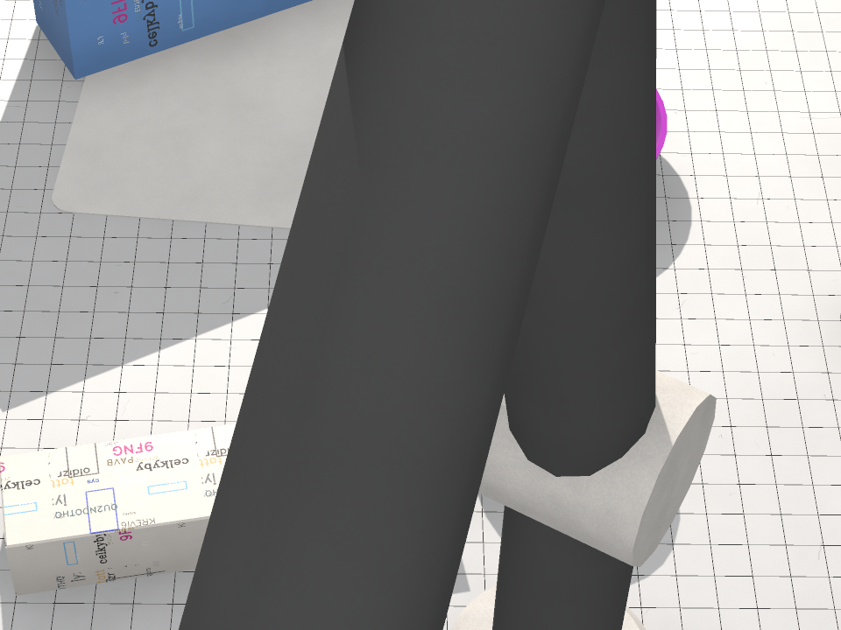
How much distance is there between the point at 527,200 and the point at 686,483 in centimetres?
33.4

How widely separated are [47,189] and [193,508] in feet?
0.812

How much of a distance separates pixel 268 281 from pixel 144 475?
0.159m

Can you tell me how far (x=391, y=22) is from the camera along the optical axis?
389mm

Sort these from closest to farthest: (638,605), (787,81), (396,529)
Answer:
(396,529) < (638,605) < (787,81)

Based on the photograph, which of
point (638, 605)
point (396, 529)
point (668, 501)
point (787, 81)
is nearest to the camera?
point (396, 529)

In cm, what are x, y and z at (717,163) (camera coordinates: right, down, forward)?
(15.5, -7.9, 104.4)

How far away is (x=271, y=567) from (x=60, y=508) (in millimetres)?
488

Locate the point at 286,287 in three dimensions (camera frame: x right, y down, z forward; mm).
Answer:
(-26, -5, 388)

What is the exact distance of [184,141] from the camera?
1.043 metres

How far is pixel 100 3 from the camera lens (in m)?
1.045

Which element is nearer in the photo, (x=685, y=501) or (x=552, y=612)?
(x=552, y=612)

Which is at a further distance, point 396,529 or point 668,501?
point 668,501

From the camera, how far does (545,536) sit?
0.699 metres

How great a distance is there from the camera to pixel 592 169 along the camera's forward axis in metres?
0.502

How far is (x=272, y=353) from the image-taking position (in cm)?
38.4

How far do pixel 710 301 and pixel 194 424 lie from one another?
10.20 inches

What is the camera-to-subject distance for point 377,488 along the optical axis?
37.0 centimetres

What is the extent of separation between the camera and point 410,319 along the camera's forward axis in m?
0.375

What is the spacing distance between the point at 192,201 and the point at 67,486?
0.214 m

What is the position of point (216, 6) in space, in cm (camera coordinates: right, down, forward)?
(-11.1, -16.8, 108.8)

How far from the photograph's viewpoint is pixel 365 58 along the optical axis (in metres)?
0.390

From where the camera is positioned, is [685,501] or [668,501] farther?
[685,501]
